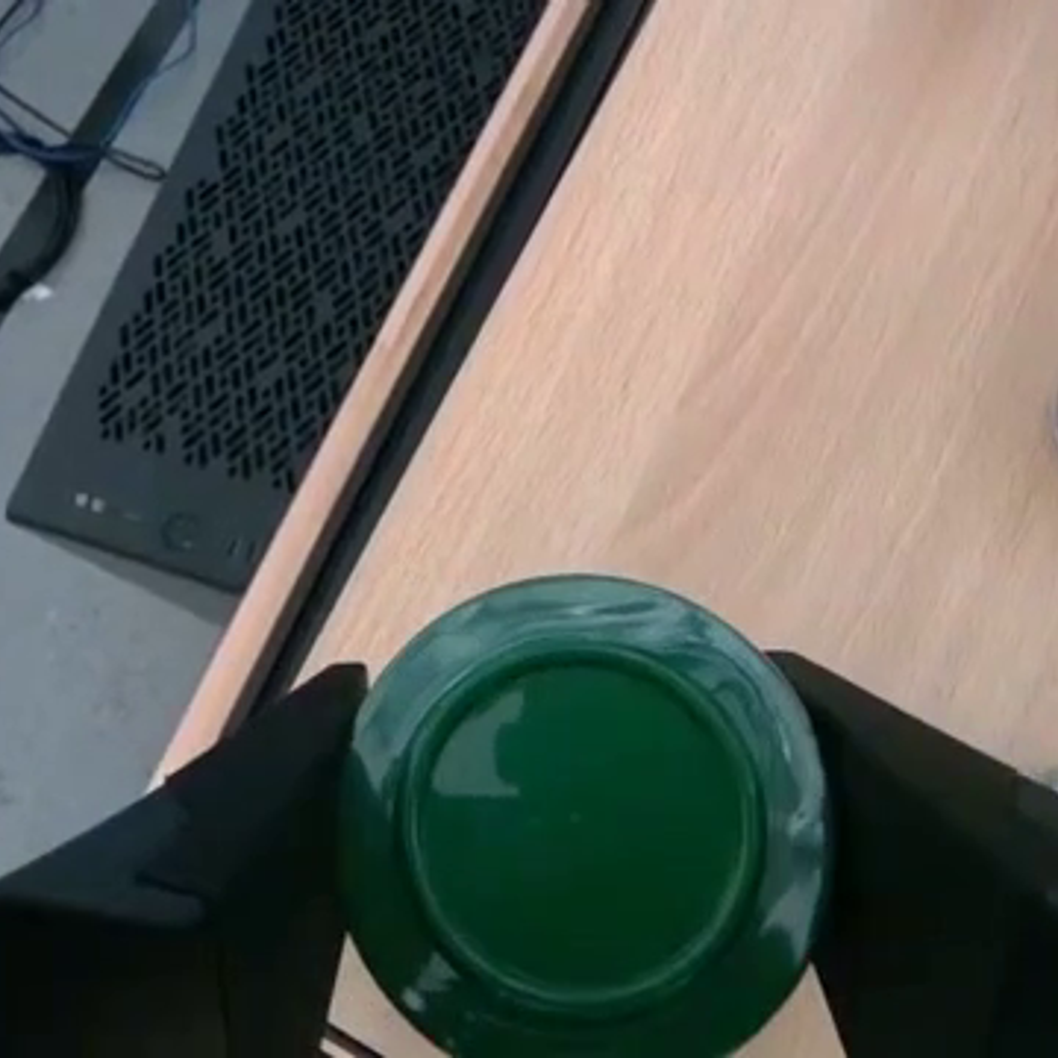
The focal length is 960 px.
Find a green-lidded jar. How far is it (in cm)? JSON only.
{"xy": [583, 827], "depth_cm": 7.7}
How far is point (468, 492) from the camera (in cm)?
20.5
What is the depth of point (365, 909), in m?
0.080
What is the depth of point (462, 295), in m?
0.378
